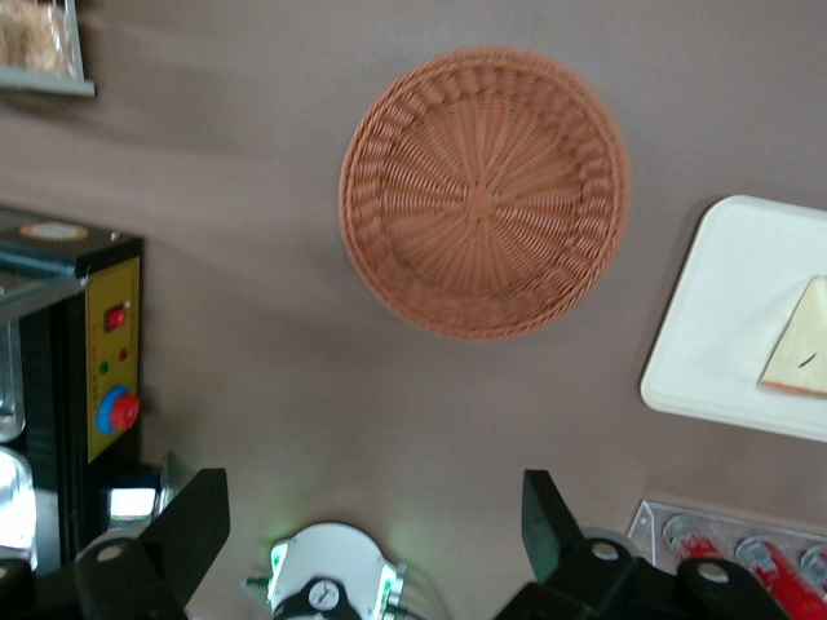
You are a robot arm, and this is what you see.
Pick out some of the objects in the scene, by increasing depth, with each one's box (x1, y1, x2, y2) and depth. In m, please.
black yellow machine: [0, 207, 142, 574], 0.494 m
white plastic tray: [0, 0, 96, 97], 0.496 m
brown wicker basket: [340, 46, 631, 340], 0.545 m
white plastic tray: [641, 196, 827, 442], 0.563 m
red soda can: [735, 536, 827, 620], 0.652 m
red soda can: [663, 514, 722, 562], 0.653 m

